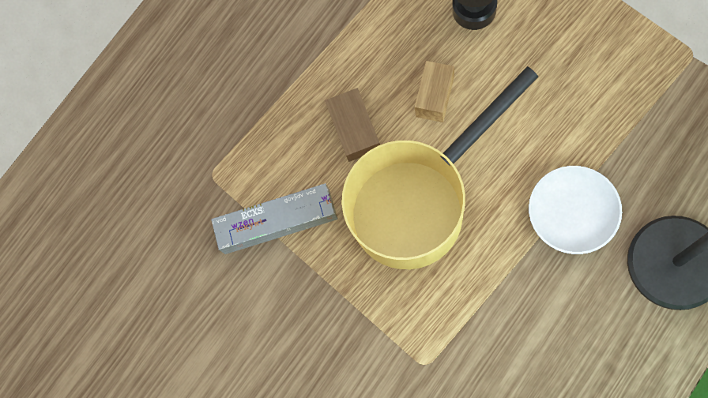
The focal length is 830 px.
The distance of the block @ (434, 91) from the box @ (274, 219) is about 0.3 metres.
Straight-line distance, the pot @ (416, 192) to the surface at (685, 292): 0.4 metres.
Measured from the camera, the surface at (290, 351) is 1.2 metres away.
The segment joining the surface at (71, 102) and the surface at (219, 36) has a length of 0.3 metres.
